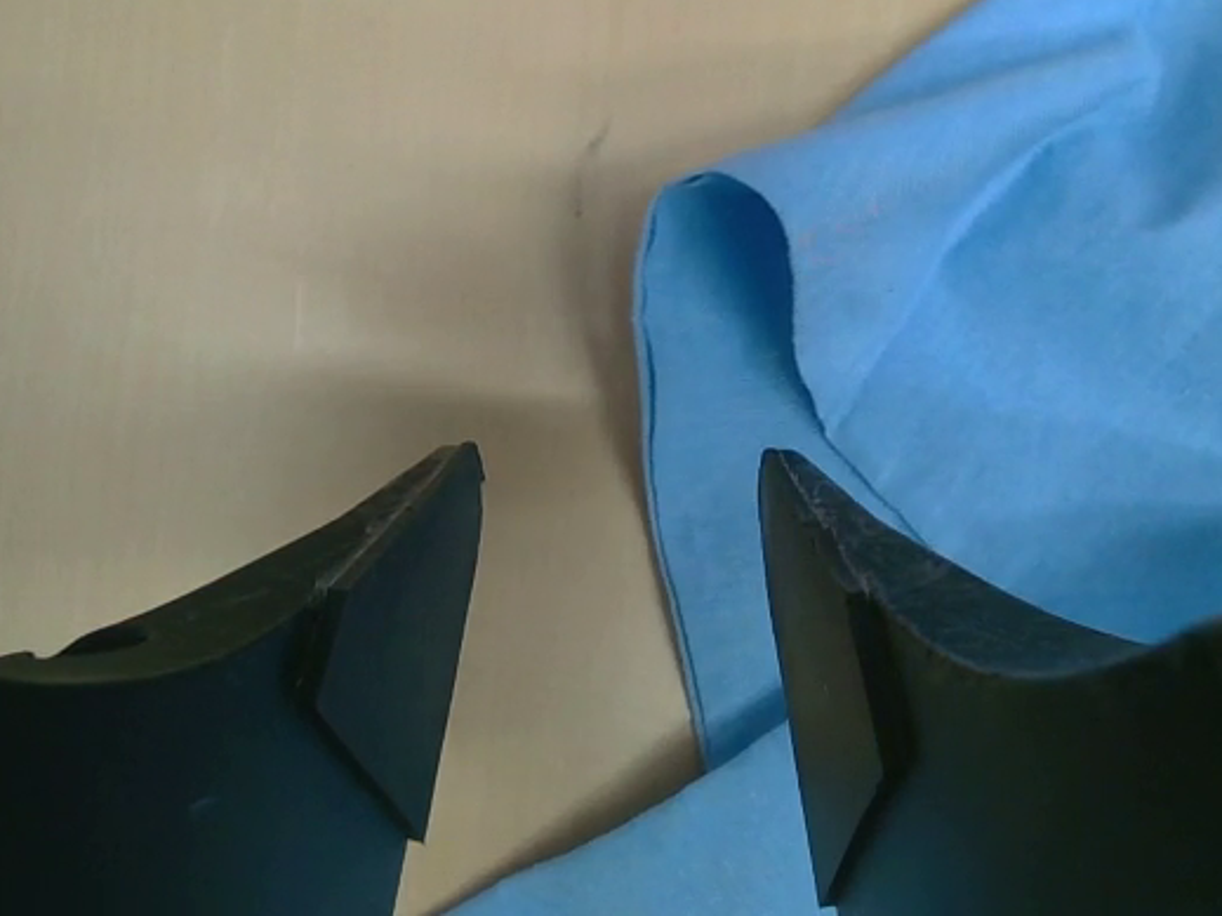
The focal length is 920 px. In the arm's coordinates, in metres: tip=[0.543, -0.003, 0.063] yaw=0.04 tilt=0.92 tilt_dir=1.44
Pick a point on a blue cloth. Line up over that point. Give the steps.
Blue cloth: pixel (1063, 297)
Where the gripper would land: (581, 443)
Gap right in the image ≈ 0.109 m
Gap up in the image ≈ 0.031 m
Image right, in the arm's axes = (cos(yaw), sin(yaw)) = (cos(0.04), sin(0.04)) = (0.999, 0.040)
Image up, in the arm's axes = (-sin(yaw), cos(yaw)) = (-0.040, 0.999)
Move = gap right · image right + gap up · image up = 0.109 · (0.999, 0.040) + 0.031 · (-0.040, 0.999) = (0.108, 0.035) m
New position = tip + move = (0.543, -0.003) + (0.108, 0.035) = (0.651, 0.032) m
Distance to move = √(0.108² + 0.035²) = 0.114 m
Already lined up (within 0.02 m)? 0.114 ≥ 0.02, so no
